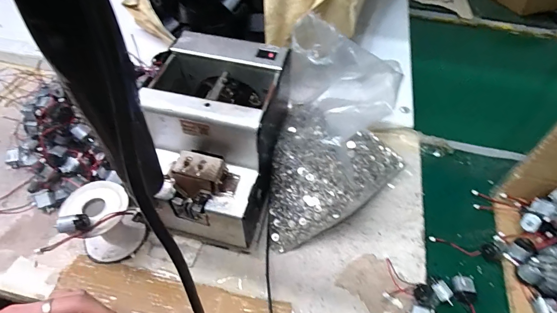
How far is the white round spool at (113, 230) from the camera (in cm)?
34.7
